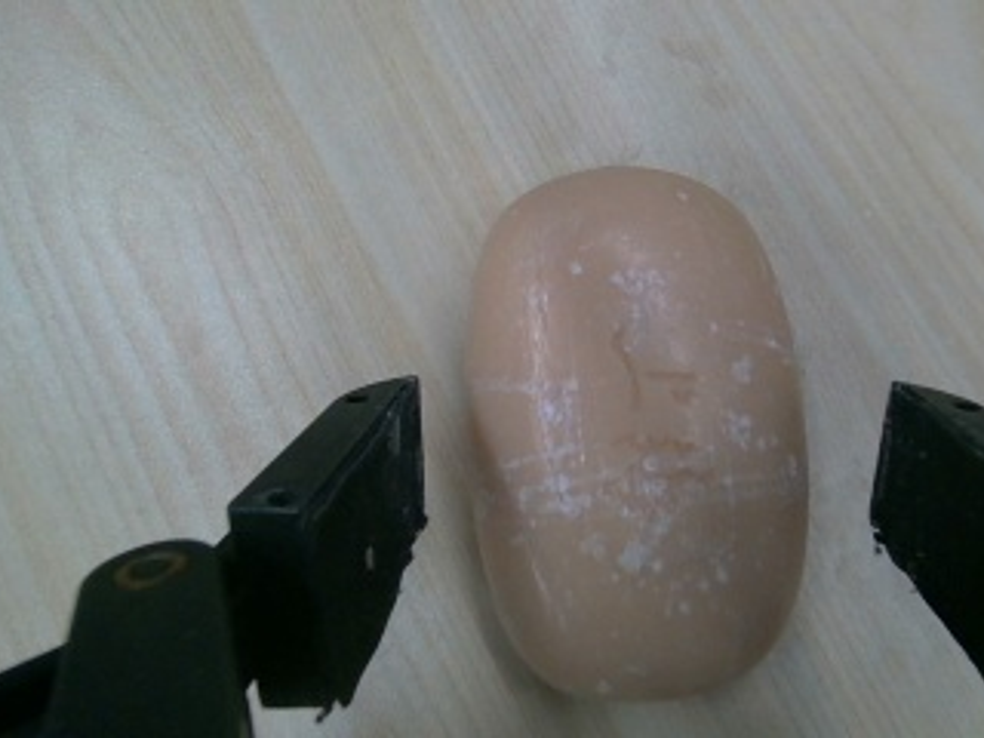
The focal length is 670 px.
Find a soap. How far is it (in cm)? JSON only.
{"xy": [634, 379], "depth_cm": 10.7}
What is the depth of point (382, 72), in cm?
13.6
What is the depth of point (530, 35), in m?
0.14
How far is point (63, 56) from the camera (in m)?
0.13
